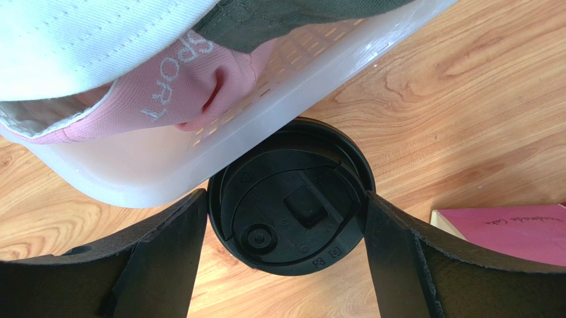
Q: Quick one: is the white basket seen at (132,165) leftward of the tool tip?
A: Yes.
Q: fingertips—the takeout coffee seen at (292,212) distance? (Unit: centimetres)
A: 1.3 cm.
